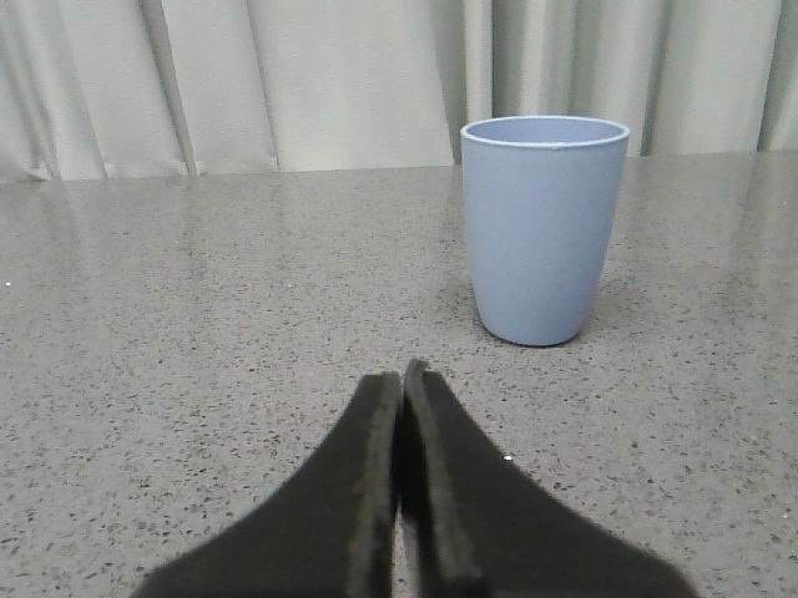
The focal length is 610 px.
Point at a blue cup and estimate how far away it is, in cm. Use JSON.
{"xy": [545, 227], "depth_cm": 27.3}
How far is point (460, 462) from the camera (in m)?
0.083
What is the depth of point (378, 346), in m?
0.314
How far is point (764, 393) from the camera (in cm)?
26.8
